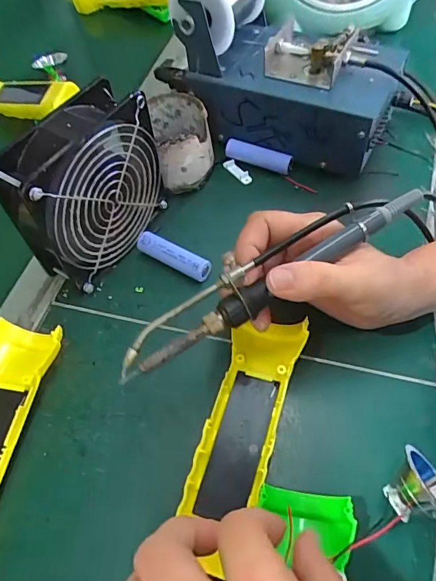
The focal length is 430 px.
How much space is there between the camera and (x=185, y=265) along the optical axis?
0.348 metres

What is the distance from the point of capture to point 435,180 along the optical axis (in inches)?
15.91

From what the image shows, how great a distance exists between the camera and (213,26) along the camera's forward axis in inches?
14.86

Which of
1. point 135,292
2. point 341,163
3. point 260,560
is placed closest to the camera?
point 260,560

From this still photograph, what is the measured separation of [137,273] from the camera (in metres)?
0.363

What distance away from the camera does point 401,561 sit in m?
0.241

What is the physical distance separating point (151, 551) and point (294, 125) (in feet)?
1.125

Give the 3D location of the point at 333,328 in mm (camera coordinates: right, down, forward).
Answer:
(84, 28, 316)

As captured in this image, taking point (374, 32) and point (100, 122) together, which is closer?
point (100, 122)

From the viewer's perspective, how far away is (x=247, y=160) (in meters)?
0.421

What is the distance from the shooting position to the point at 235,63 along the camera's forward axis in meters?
0.402

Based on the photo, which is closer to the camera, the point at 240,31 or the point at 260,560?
the point at 260,560

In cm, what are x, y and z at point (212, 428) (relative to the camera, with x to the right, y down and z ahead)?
(-0.3, 8.7, 27.1)

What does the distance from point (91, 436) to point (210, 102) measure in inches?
12.19

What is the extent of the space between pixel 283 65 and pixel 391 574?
394 mm

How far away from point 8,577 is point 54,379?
0.395ft

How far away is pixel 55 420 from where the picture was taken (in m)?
0.298

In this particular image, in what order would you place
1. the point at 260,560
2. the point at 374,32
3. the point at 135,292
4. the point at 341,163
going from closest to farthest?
the point at 260,560
the point at 135,292
the point at 341,163
the point at 374,32

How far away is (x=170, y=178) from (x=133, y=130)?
0.272ft

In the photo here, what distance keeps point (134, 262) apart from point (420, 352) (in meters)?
0.234

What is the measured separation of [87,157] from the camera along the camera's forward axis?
29.0 centimetres

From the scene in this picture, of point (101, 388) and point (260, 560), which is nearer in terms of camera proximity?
point (260, 560)

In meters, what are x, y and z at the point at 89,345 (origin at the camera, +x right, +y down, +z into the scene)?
(-0.099, 0.042, 0.332)
